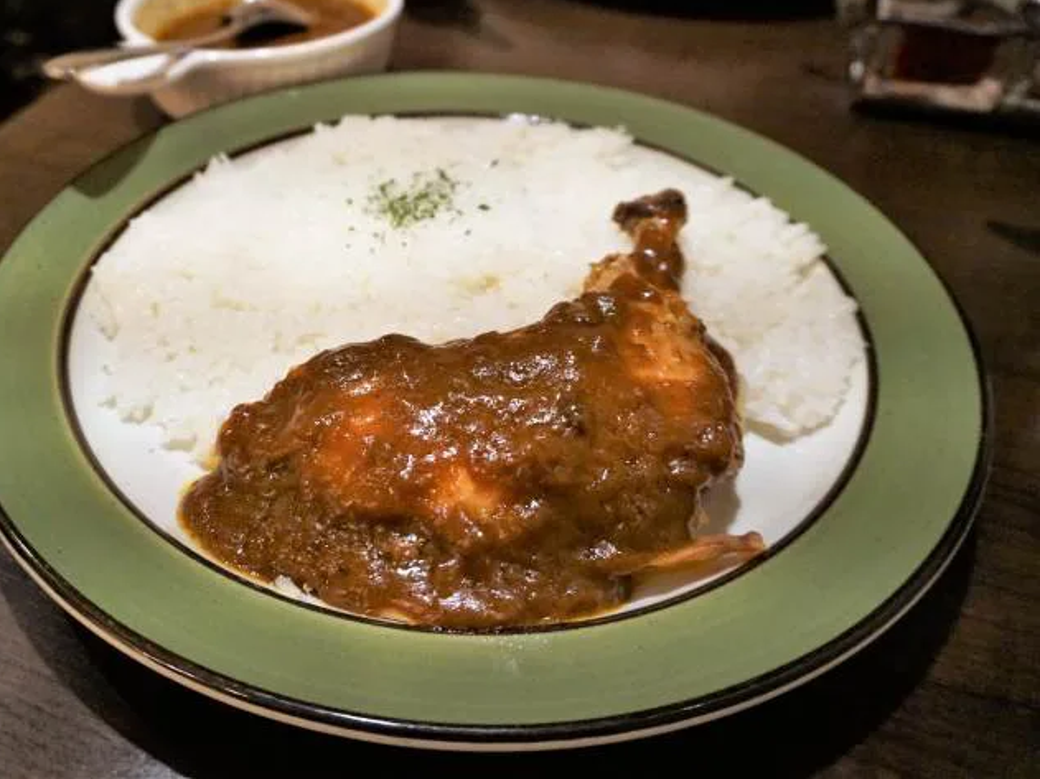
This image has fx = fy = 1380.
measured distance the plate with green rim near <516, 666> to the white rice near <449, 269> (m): 0.17
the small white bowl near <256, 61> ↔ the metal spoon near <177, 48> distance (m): 0.03
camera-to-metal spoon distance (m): 0.54
